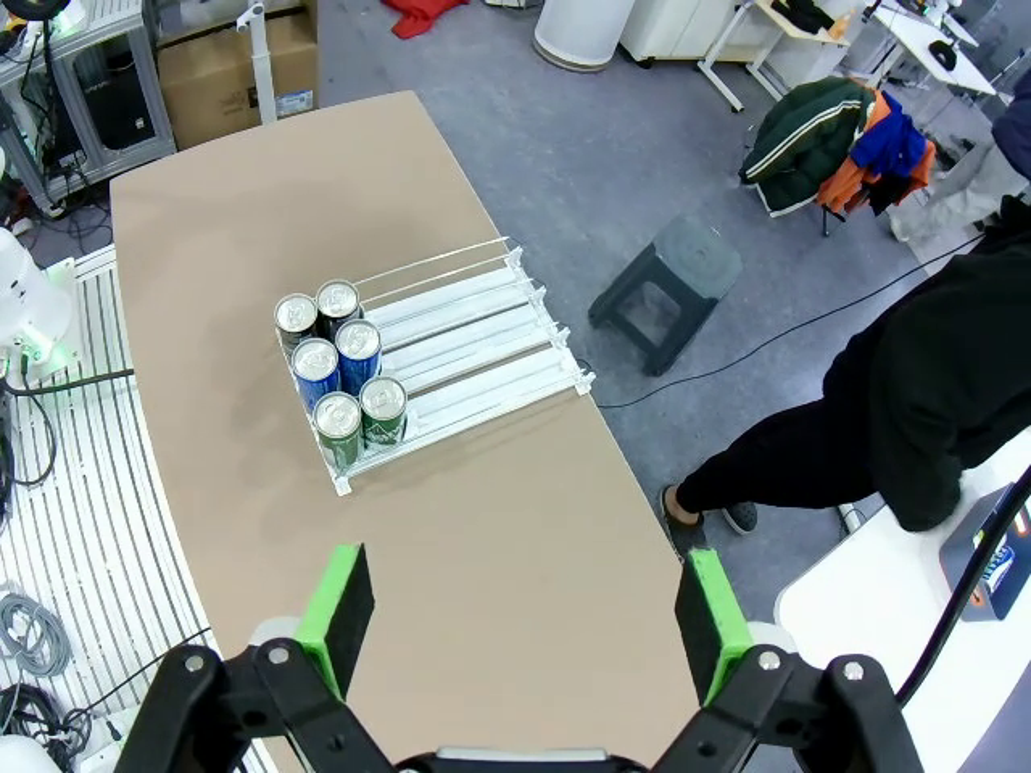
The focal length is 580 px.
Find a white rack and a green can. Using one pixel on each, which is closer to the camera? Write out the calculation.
White rack: pixel (474, 345), depth ≈ 81.4 cm
Green can: pixel (339, 411), depth ≈ 60.0 cm
Depths: 60.0 < 81.4
Closer: green can
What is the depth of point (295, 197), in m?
0.85
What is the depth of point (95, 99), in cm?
152.1
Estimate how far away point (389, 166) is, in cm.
91.1
